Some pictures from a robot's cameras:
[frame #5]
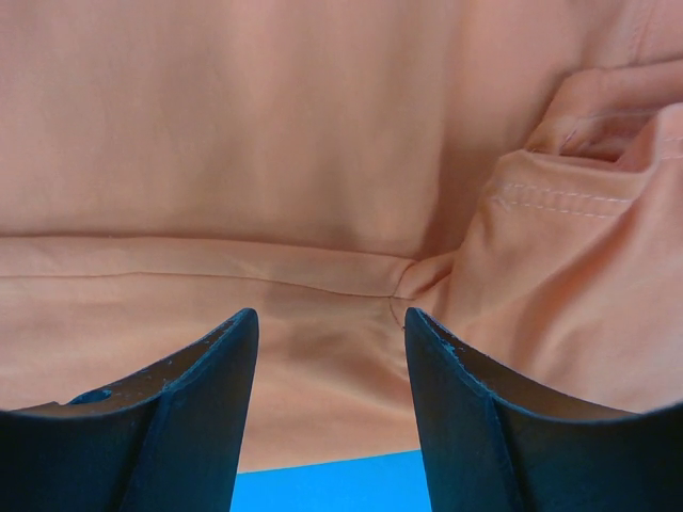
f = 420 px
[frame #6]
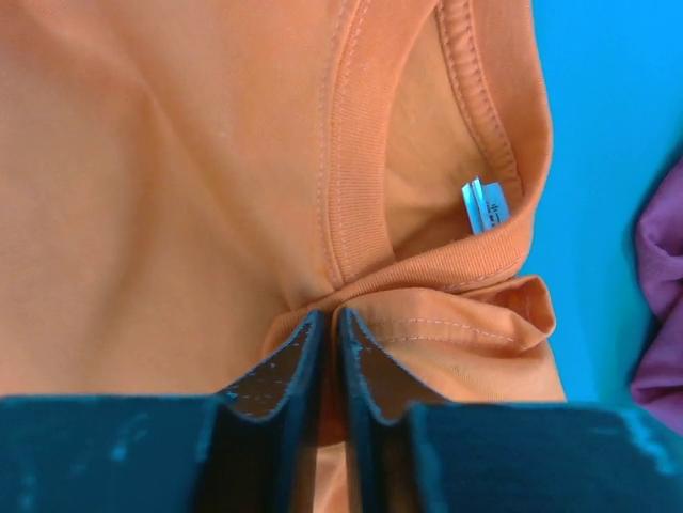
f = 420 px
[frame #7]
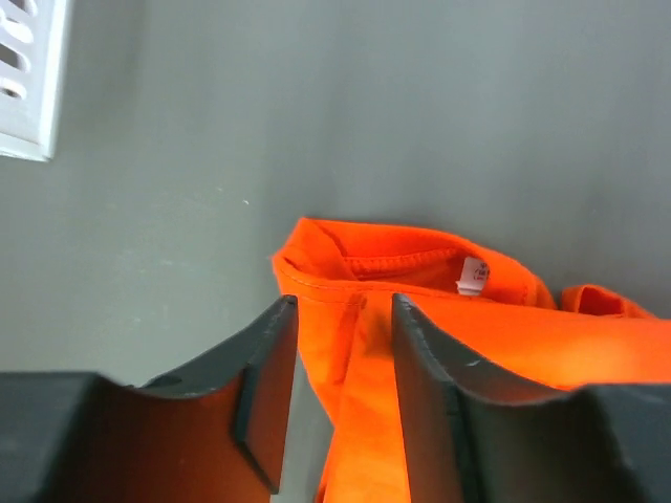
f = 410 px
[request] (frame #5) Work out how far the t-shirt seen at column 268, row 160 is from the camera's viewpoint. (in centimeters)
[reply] 15.5cm
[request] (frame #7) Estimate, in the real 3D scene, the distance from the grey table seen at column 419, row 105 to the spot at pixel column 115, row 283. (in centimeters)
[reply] 17.5cm
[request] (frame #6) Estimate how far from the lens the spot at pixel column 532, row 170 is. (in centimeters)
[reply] 14.4cm
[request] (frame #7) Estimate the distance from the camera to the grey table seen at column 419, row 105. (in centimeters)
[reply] 20.3cm
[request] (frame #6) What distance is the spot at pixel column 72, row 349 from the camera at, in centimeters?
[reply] 13.1cm
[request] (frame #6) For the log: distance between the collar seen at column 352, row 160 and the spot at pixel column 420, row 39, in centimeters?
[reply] 4.9cm
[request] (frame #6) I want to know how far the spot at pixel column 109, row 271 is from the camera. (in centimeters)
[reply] 12.9cm
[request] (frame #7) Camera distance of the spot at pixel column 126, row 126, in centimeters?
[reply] 19.6cm
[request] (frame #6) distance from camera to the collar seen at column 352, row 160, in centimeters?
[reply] 13.5cm
